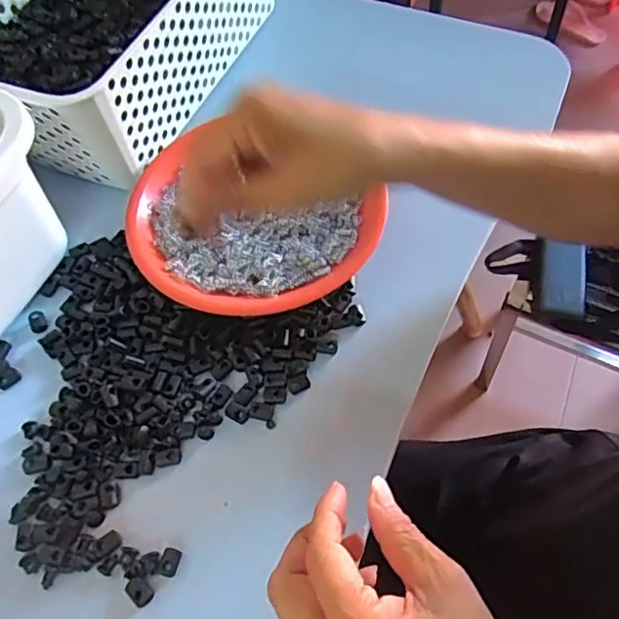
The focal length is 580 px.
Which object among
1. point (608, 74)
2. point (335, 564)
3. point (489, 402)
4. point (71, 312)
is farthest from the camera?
point (608, 74)

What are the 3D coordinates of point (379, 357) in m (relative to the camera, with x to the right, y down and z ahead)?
(0.050, 0.033, 0.405)

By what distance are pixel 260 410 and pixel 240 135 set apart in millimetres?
180

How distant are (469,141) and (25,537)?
34.4 cm

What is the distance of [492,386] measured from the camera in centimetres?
105.9

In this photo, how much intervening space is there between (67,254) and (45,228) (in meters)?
0.03

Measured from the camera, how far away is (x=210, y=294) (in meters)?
0.43

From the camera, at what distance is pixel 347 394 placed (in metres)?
0.39

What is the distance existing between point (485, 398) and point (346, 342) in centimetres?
73.6

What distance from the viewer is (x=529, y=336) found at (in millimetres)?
1013

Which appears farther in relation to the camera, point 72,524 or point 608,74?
point 608,74

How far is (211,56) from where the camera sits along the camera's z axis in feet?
1.70

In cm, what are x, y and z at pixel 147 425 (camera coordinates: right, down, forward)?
(-10.2, 7.3, 38.6)

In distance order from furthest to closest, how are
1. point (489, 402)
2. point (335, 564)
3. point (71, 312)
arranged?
1. point (489, 402)
2. point (71, 312)
3. point (335, 564)

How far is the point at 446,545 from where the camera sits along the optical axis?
16.79 inches

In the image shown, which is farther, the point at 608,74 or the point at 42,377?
the point at 608,74

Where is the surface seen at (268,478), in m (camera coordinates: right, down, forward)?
(-0.024, 0.106, 0.373)

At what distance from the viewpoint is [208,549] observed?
0.35 meters

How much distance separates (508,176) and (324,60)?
14.86 inches

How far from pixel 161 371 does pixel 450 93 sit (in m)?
0.44

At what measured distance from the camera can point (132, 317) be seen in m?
0.43

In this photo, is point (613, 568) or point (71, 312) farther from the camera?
point (71, 312)

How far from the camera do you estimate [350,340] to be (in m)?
0.41
